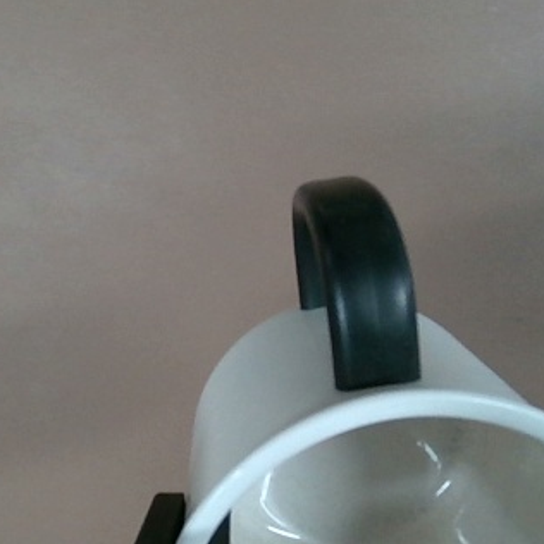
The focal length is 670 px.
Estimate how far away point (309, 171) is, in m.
0.413
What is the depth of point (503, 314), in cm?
42.9
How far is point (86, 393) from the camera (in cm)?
44.9
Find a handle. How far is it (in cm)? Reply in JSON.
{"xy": [357, 281], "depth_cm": 11.8}
